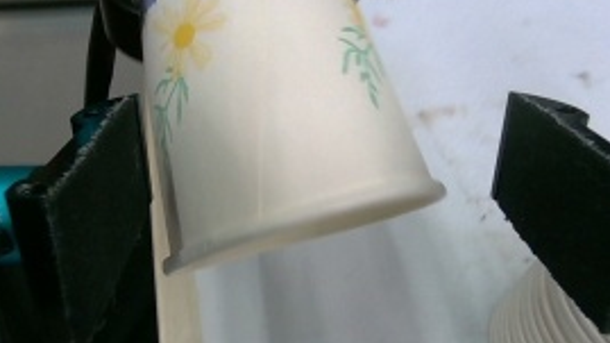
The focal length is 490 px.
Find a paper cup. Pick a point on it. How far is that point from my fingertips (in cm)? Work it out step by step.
Where the fingertips would meet: at (322, 180), depth ≈ 11.2 cm
Paper cup: at (291, 162), depth ≈ 8.9 cm
Ahead = object depth − fingertip depth = 8.9 − 11.2 = -2.3 cm
Right of the fingertips ≈ -0.7 cm
Down from the fingertips ≈ -0.5 cm
Straight-line distance = √(ahead² + right² + down²) = √((-2.3)² + (-0.7)² + (-0.5)²) = 2.5 cm
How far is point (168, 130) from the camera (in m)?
0.098
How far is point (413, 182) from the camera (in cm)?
9.5
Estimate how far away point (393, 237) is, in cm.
23.4
